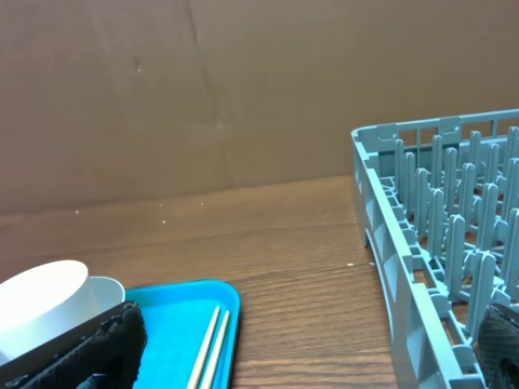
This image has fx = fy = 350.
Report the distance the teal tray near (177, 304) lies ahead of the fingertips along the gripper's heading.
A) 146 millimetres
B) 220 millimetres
B) 220 millimetres

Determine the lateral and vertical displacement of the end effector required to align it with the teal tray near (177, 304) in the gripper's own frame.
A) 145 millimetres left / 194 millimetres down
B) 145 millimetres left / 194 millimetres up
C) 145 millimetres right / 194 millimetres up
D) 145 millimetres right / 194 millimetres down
A) 145 millimetres left / 194 millimetres down

